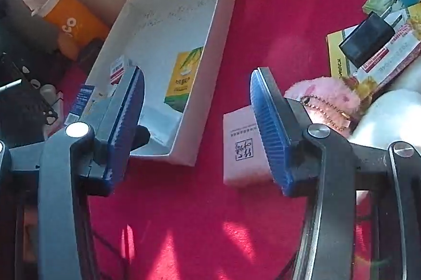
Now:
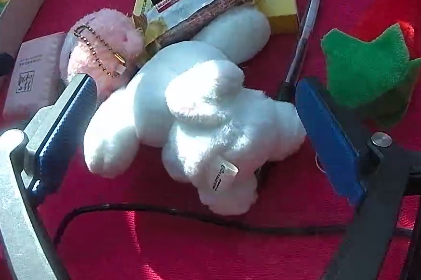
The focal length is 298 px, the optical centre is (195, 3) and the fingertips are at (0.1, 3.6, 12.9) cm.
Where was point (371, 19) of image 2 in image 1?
out of view
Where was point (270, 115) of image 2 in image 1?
out of view
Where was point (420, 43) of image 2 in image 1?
out of view
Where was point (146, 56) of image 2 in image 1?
[363, 108]
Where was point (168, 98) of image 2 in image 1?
[402, 137]
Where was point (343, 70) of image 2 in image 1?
out of view
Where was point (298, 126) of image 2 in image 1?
out of view
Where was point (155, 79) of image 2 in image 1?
[387, 126]
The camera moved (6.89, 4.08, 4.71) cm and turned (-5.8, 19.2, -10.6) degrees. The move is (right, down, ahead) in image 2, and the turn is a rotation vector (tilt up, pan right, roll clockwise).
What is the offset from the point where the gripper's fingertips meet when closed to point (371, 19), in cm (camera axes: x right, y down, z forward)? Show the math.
In image 1: out of view, so can't triangulate
Estimated depth ≈ 13.4 cm
Right of the camera ≈ 9.1 cm
Down from the camera ≈ 0.8 cm
Offset = (right, down, depth) - fingertips = (9.1, 0.8, 13.4) - (0.1, 3.6, 12.9) = (9.0, -2.8, 0.5) cm
Would the fingertips close on that exact spot? no
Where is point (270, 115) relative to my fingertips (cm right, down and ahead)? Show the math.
In image 1: out of view, so can't triangulate
Estimated depth ≈ 11.5 cm
Right of the camera ≈ 3.1 cm
Down from the camera ≈ 4.7 cm
Offset = (right, down, depth) - fingertips = (3.1, 4.7, 11.5) - (0.1, 3.6, 12.9) = (3.0, 1.1, -1.4) cm
Would the fingertips close on that exact spot? maybe
